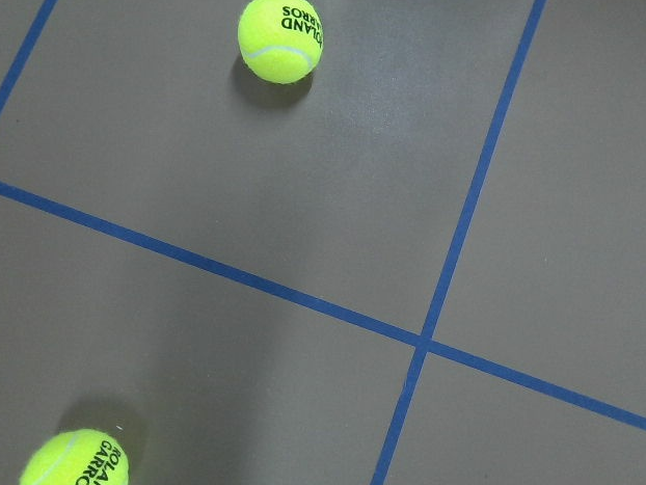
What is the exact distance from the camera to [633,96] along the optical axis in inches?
17.06

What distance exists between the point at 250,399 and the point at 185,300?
0.095 metres

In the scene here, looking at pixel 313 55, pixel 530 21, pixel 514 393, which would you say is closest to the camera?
pixel 313 55

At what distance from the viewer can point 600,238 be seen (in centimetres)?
41.7

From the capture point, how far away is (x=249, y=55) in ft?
1.210

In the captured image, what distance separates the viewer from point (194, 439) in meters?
0.377

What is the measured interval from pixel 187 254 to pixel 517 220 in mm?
282

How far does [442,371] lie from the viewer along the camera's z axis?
39.6cm

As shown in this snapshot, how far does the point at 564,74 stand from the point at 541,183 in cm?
10.5

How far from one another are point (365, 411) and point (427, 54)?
1.024ft

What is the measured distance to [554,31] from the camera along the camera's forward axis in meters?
0.435

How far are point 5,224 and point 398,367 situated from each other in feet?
1.112

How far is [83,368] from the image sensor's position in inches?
14.89

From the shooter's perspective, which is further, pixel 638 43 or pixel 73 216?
pixel 638 43

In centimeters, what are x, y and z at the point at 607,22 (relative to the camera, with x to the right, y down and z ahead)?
(26.2, -20.3, 44.0)

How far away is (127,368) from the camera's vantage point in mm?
380

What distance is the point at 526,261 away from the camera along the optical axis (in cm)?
41.0

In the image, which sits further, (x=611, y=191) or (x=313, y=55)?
(x=611, y=191)

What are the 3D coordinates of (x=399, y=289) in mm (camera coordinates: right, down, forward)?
(64, 39, 401)

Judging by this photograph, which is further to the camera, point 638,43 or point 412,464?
point 638,43

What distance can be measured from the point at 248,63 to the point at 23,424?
0.331 meters

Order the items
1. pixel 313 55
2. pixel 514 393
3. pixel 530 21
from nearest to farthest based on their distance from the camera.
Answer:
1. pixel 313 55
2. pixel 514 393
3. pixel 530 21

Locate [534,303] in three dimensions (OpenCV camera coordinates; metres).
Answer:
(0.180, 0.052, 0.407)
